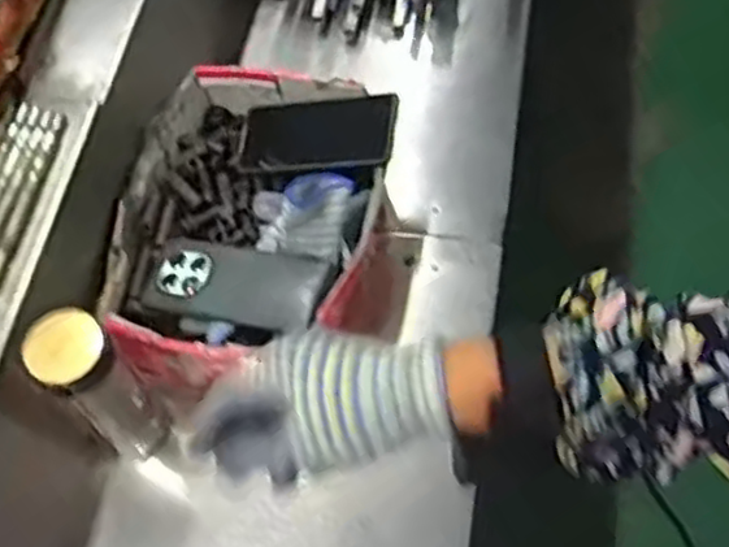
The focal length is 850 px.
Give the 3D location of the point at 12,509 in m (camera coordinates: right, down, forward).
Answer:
(-0.280, 0.189, 0.682)

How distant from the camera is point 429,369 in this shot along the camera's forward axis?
1.354 ft

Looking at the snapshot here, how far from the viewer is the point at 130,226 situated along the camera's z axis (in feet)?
2.61

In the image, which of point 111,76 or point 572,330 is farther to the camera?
point 111,76

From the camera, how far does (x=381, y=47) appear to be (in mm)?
1017

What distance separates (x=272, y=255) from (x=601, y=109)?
3.654 ft

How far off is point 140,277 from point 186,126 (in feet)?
0.65

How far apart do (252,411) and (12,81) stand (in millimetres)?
508

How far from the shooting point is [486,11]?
1038mm

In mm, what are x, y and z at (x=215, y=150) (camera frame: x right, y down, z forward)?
(-149, -123, 867)

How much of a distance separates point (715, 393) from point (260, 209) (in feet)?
1.61

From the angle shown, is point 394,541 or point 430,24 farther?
point 430,24

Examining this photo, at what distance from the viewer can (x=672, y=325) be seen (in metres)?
0.40

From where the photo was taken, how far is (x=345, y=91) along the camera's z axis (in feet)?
2.81

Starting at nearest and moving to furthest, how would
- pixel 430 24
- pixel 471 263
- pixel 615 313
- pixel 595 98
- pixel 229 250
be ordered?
1. pixel 615 313
2. pixel 229 250
3. pixel 471 263
4. pixel 430 24
5. pixel 595 98

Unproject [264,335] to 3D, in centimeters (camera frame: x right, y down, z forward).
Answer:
(-8.5, 5.3, 72.8)

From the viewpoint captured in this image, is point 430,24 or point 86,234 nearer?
point 86,234

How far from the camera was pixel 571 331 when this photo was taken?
16.36 inches

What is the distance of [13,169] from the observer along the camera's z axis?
0.73 m

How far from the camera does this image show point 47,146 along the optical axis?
29.18 inches

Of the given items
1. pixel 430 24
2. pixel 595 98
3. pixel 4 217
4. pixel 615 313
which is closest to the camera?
pixel 615 313

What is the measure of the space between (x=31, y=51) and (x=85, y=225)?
17.0 centimetres
